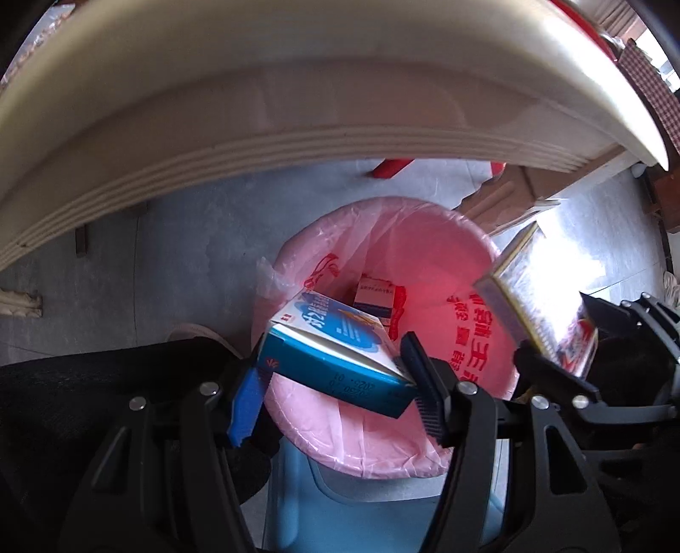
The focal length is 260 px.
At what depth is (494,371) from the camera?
23.3 centimetres

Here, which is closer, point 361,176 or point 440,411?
point 440,411

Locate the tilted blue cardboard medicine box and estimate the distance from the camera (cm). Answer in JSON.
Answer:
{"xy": [336, 362], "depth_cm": 8.6}

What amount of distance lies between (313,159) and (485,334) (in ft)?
0.852

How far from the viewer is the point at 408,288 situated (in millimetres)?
417

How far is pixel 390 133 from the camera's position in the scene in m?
0.115

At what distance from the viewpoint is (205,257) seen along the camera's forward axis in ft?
1.528

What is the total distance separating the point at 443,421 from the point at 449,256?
23.7 cm

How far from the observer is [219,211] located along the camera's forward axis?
1.583ft

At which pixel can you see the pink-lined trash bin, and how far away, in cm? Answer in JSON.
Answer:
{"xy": [425, 264], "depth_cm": 31.6}

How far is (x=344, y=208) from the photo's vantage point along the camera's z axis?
0.706ft

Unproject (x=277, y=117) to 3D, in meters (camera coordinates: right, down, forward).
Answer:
(-0.025, -0.062, 0.089)

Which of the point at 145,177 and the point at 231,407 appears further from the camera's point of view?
the point at 145,177

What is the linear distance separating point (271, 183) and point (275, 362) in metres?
0.484

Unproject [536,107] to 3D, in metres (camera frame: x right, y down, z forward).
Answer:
(0.093, -0.078, 0.078)

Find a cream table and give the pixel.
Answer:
(298, 98)

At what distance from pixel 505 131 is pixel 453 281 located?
0.213 m

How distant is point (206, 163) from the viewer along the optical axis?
0.356 feet

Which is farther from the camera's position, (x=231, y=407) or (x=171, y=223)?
(x=171, y=223)

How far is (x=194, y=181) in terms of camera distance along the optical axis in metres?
0.122
